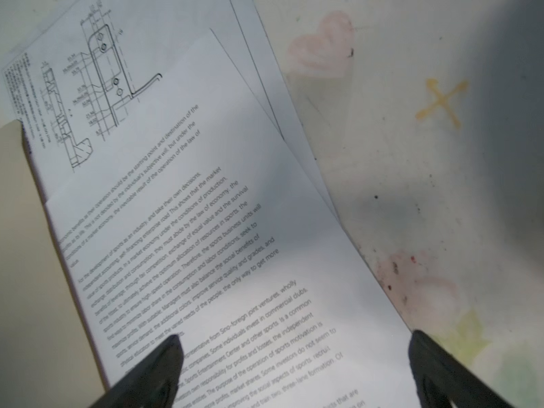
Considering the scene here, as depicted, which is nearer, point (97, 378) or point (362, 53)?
point (362, 53)

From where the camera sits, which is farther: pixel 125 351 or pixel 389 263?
pixel 125 351

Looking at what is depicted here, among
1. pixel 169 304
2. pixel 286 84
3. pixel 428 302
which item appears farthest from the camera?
pixel 169 304

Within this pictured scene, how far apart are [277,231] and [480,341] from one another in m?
0.113

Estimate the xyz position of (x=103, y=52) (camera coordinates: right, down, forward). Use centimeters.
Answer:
(-11.6, -9.9, 17.4)

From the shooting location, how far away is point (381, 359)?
4.51 inches

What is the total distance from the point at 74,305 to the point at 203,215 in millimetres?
127

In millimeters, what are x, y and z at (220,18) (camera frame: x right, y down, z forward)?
(-31, -105, 146)

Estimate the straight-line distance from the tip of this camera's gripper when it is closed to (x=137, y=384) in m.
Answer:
0.052

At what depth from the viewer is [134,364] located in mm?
165

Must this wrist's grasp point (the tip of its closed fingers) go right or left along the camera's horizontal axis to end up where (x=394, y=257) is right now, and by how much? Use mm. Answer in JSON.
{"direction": "right", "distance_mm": 57}

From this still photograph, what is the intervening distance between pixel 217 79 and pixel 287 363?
0.165 metres

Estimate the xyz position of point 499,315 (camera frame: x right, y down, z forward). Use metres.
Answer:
(0.109, 0.049, 0.098)

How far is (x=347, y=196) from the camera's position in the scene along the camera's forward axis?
121 millimetres

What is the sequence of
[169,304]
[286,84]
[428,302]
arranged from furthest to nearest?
[169,304] > [286,84] > [428,302]

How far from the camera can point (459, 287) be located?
0.104 m

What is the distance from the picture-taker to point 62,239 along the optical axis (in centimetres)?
18.6

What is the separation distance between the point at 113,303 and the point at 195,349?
7.0cm

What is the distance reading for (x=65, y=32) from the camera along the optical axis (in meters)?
0.186

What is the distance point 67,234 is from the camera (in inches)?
7.26

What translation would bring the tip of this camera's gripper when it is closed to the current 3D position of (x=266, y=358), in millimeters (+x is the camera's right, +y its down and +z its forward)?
(-10, 33, 43)

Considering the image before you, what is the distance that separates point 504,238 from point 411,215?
4.1cm

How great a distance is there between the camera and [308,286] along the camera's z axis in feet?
0.418

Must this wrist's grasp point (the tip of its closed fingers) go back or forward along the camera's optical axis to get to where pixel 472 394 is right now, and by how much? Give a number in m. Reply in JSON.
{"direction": "back", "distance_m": 0.036}

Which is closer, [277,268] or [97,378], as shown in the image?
[277,268]

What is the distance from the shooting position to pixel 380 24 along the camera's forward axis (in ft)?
0.383

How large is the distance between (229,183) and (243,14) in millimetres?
94
